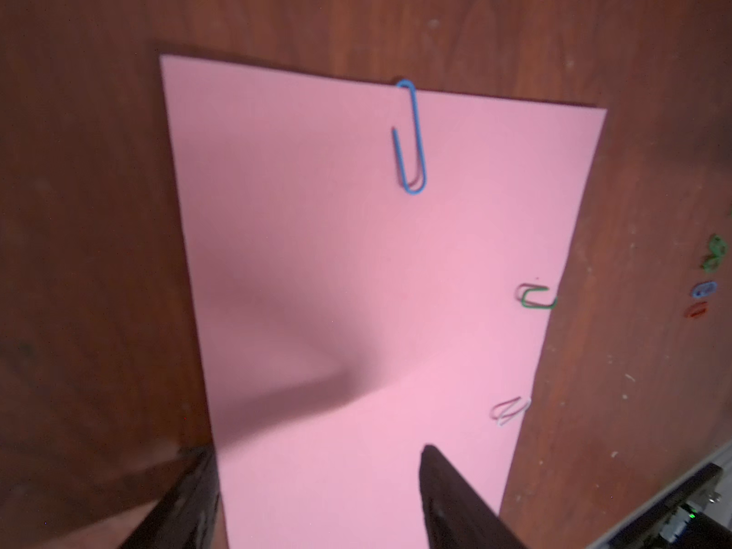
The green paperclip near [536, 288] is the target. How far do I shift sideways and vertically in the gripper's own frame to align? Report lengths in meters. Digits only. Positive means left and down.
-0.093, -0.026

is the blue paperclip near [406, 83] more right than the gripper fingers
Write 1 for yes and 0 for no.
1

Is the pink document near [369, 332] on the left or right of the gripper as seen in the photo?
right

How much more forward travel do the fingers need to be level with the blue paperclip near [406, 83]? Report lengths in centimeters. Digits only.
3.6

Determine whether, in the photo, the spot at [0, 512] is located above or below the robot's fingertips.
below

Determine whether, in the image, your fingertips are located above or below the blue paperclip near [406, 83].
below

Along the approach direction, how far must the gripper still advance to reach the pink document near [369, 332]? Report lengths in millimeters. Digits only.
24

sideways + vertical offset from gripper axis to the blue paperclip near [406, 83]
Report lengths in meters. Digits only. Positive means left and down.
-0.023, -0.096

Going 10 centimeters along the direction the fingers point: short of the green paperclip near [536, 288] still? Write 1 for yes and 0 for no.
0

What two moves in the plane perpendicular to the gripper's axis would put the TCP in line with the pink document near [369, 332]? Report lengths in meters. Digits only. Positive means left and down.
-0.016, -0.026

